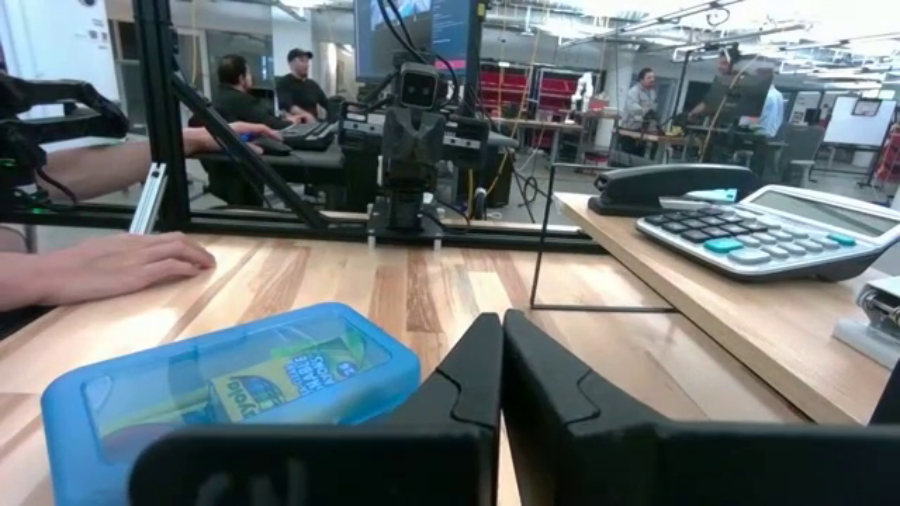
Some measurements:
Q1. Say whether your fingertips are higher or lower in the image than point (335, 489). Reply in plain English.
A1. In the image, the fingertips appear higher than point (335, 489).

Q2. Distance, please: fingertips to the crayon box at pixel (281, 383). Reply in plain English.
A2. Distance from the fingertips to the crayon box at pixel (281, 383): 24.3 centimeters.

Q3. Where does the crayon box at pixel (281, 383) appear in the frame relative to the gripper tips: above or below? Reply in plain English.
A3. In the frame, the crayon box at pixel (281, 383) is below the gripper tips.

